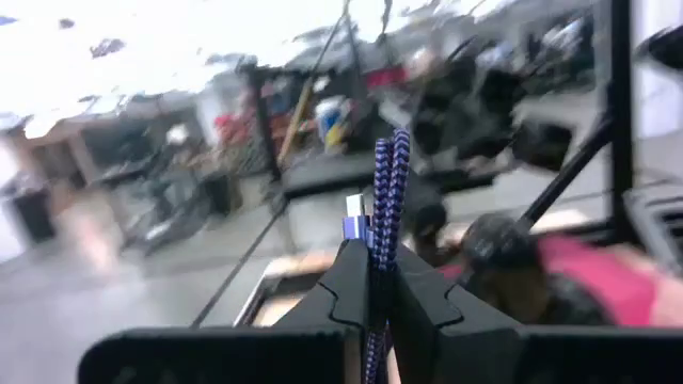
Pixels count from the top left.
Prompt: Between the surface at (x=225, y=242) and the surface at (x=193, y=206), how far is it?
Response: I'd say 3.9 feet.

Prompt: Camera distance of the surface at (x=599, y=282)?
Response: Maybe 1.8 feet.

Prompt: Distance of the surface at (x=432, y=339) from the lens?
Response: It's roughly 0.2 feet from the lens.

Prompt: Which is further off, the surface at (x=296, y=318) or the surface at (x=140, y=211)?
Response: The surface at (x=140, y=211) is deeper.

Prompt: Camera-wise, the surface at (x=193, y=206) or the surface at (x=225, y=242), which is closer?
Response: The nearer one is the surface at (x=225, y=242).

Prompt: Give the depth of the surface at (x=362, y=147) relative to the camera.
Response: The camera is 4.5 feet from the surface at (x=362, y=147).

Prompt: Estimate how far the surface at (x=599, y=282) lies from the surface at (x=140, y=211) in the physical scene.
Response: That's roughly 15.8 feet.

